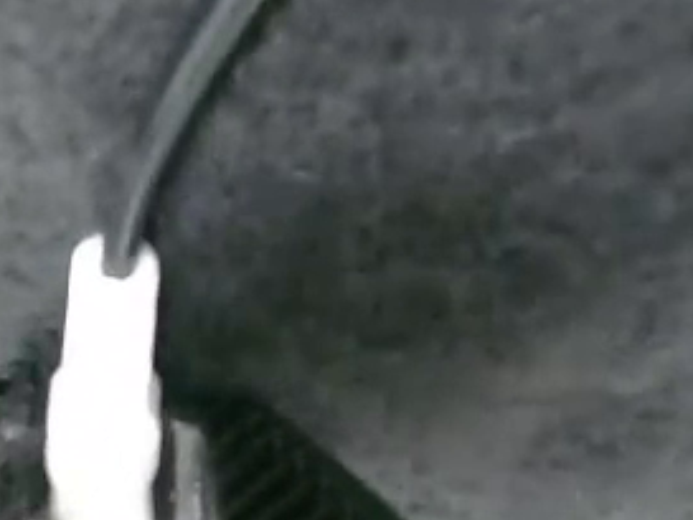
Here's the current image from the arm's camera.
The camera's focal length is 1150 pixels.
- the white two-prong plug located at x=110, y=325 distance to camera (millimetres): 108
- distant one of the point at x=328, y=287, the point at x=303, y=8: point at x=328, y=287
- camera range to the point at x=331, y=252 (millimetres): 106
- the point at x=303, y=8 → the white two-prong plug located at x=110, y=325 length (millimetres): 38
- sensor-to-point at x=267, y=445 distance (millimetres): 116
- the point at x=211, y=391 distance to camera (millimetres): 122
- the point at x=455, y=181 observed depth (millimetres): 98
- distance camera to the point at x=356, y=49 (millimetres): 89
